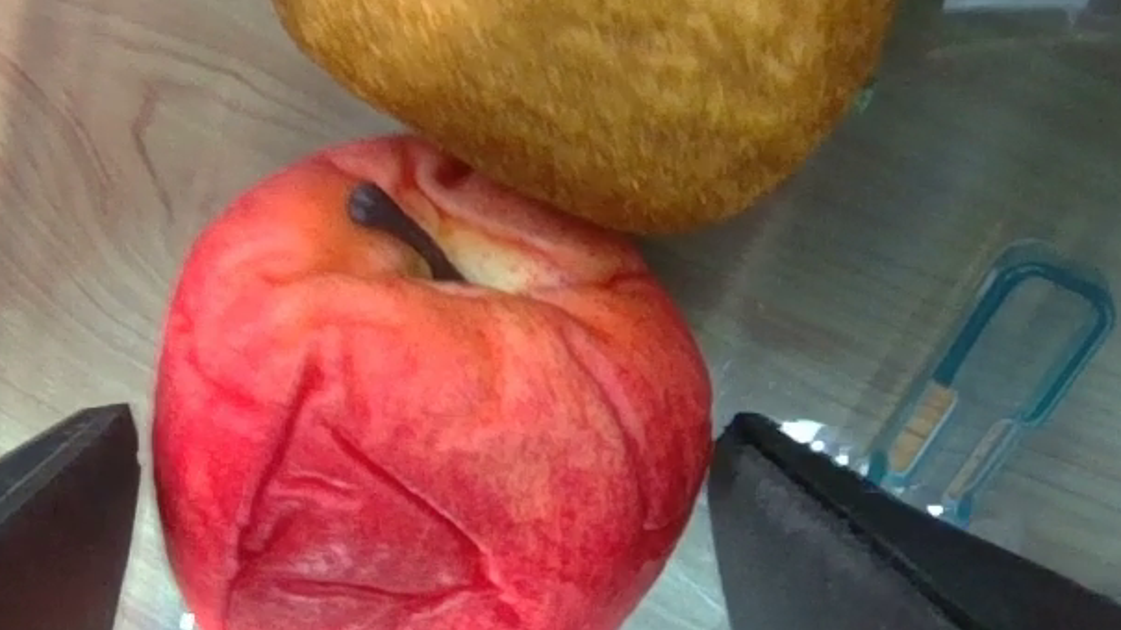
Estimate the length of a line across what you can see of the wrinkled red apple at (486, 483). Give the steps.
Physical size ≈ 5.9 cm
Edges: (163, 332), (663, 566)
Size in pixels = √((663 − 163)² + (566 − 332)²) = 552 px
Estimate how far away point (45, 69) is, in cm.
19.2
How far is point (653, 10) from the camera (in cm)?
10.7
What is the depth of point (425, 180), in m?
0.133
